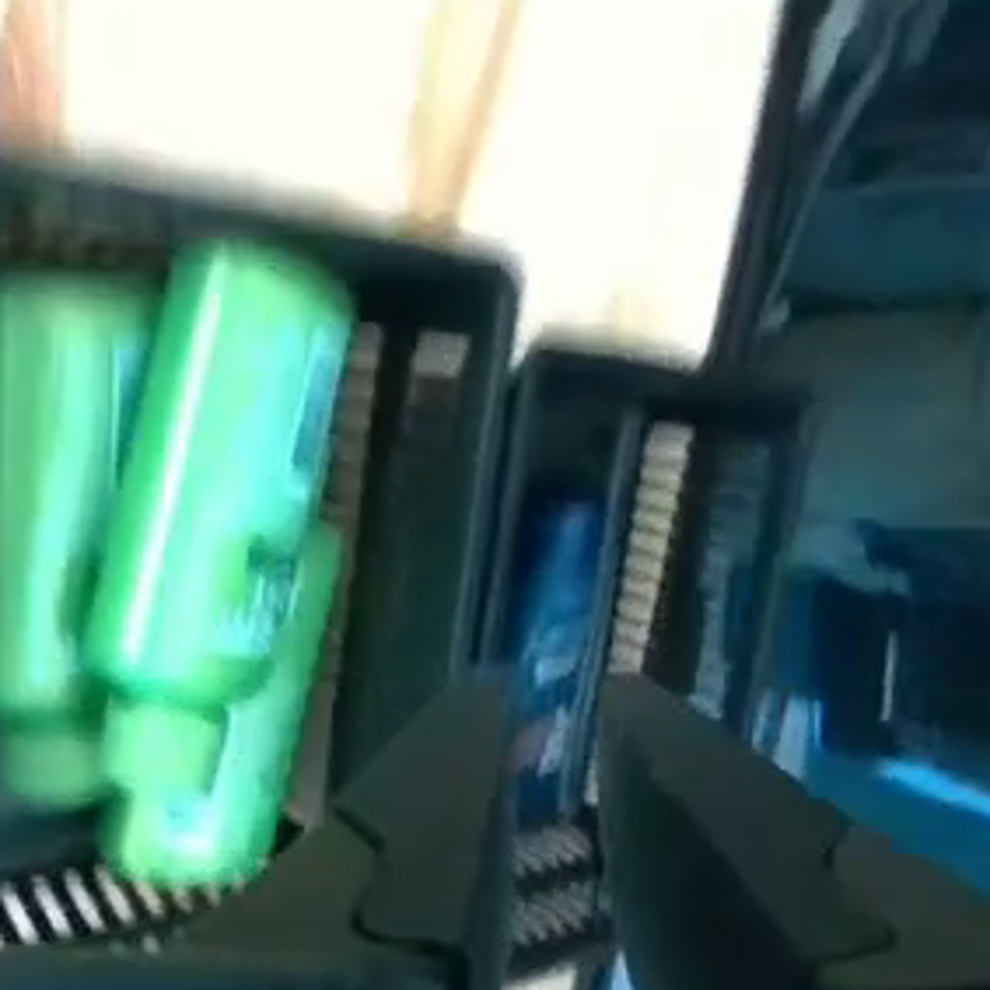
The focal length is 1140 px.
Query: Estimate the actual length of the green tube located at column 253, row 320.
Result: roughly 0.099 m
Query: How far does the camera sit from the green tube located at column 253, row 320?
Result: roughly 0.202 m
Query: What's the green tube located at column 253, row 320's width?
Result: roughly 0.033 m
